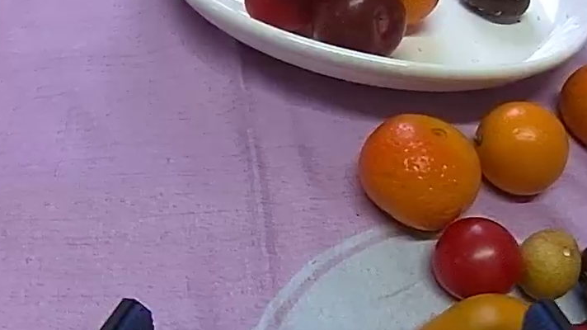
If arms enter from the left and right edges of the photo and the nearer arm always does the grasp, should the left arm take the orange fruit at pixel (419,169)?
No.

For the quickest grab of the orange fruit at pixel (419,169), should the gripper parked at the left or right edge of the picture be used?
Right.

